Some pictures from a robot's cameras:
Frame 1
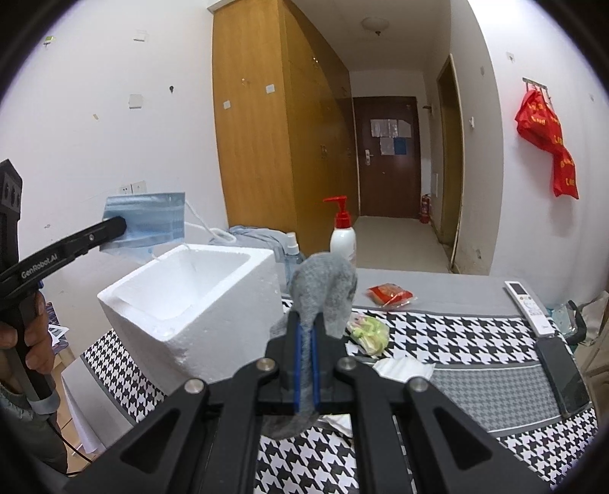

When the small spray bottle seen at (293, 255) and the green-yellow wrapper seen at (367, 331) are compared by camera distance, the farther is the small spray bottle.
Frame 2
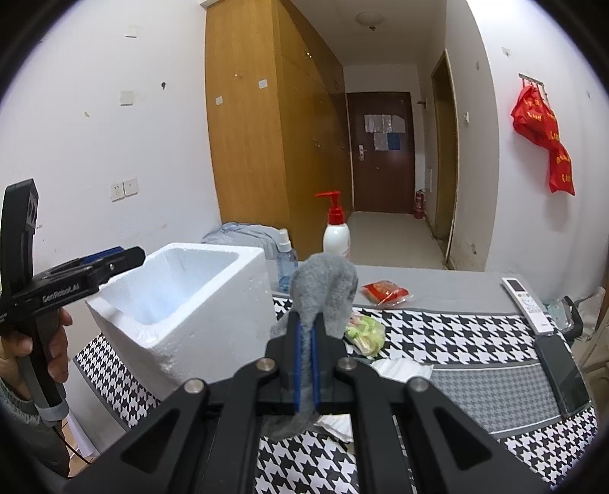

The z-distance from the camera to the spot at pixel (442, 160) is 214 cm.
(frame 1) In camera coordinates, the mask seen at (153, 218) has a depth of 18 cm.
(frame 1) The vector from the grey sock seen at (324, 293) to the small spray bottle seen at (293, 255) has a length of 34 cm.
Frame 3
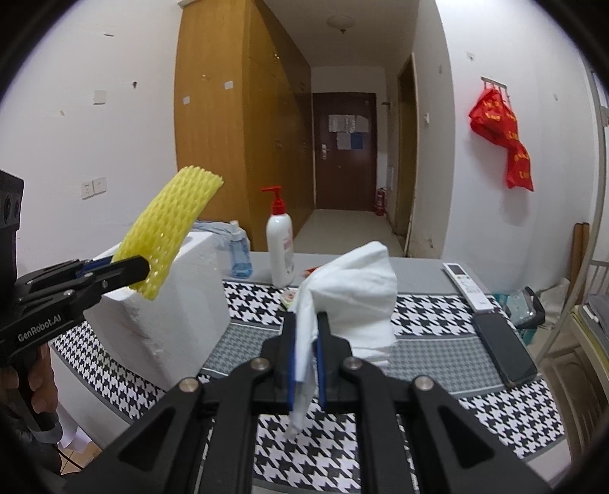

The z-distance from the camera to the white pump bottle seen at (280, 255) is 44 cm.
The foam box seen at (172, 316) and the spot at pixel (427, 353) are 35 cm apart.
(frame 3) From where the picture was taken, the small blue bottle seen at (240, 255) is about 50 cm away.
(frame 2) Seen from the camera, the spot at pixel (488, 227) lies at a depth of 106 cm.
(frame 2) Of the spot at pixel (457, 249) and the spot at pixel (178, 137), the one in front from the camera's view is the spot at pixel (178, 137).
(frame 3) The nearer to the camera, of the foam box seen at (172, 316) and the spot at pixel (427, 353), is the foam box seen at (172, 316).
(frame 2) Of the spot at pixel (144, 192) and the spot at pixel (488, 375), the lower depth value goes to the spot at pixel (488, 375).
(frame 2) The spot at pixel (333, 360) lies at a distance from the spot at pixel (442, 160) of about 282 cm.
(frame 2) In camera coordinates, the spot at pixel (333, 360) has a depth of 8 cm.
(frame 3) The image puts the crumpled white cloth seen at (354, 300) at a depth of 13 cm.
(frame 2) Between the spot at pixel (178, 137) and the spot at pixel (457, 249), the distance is 228 cm.
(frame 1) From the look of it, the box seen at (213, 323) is 19 cm from the camera.
